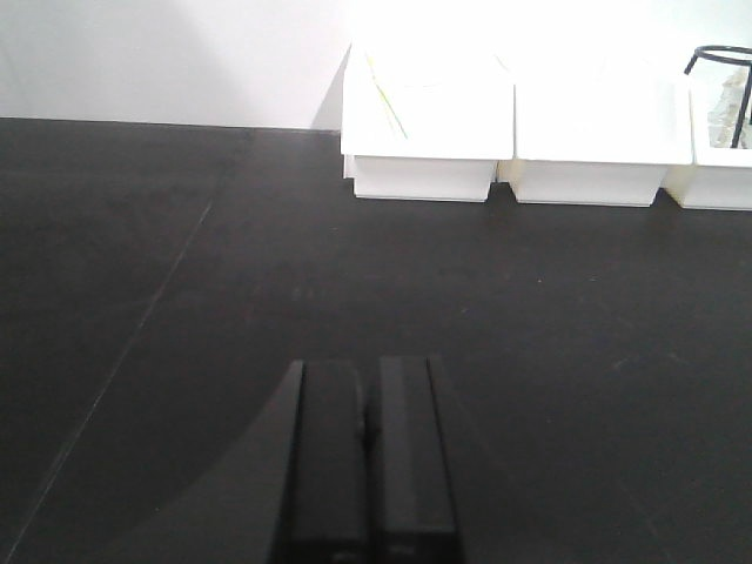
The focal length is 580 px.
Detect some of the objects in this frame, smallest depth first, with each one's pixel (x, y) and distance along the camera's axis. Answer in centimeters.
1. white plastic bin: [717, 178], 53.2 cm
2. white plastic bin: [678, 98], 53.6 cm
3. black wire object: [705, 52], 59.0 cm

